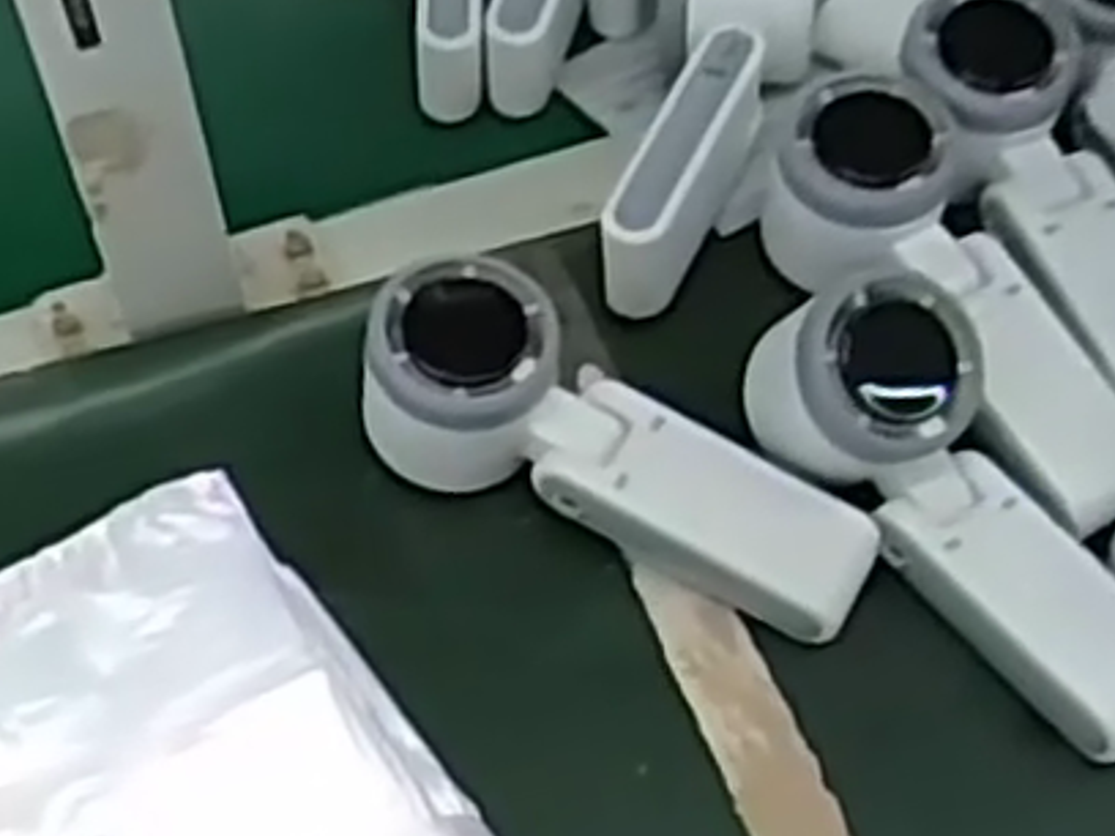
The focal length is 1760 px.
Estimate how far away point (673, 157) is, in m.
0.58
